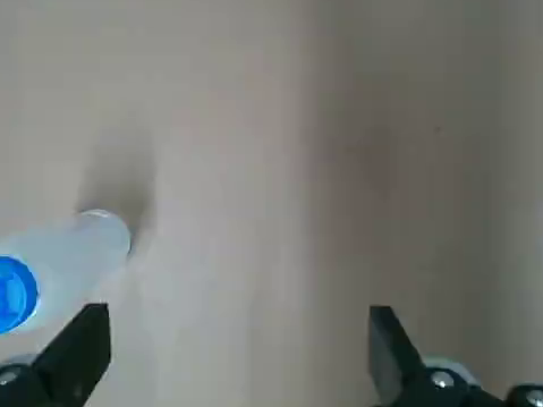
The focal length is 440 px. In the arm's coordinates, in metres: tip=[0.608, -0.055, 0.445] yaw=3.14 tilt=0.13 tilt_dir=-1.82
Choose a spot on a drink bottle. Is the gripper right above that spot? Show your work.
Drink bottle: at (37, 271)
Where the gripper would land: (253, 207)
Offset right in the picture: about -0.184 m
Offset up in the picture: about -0.035 m
Picture right, in the arm's axes = (cos(yaw), sin(yaw)) = (cos(3.14), sin(3.14)) = (-1.000, 0.002)
Picture up, in the arm's axes = (-sin(yaw), cos(yaw)) = (-0.002, -1.000)
Move = offset right * picture right + offset up * picture up = -0.184 * (-1.000, 0.002) + (-0.035) * (-0.002, -1.000) = (0.184, 0.035) m
Goal = tip + move = (0.608, -0.055) + (0.184, 0.035) = (0.792, -0.020) m
Length of the move = sqrt(0.184^2 + 0.035^2) = 0.187 m
Lined up (within 0.02 m)? 0.187 >= 0.02, so no
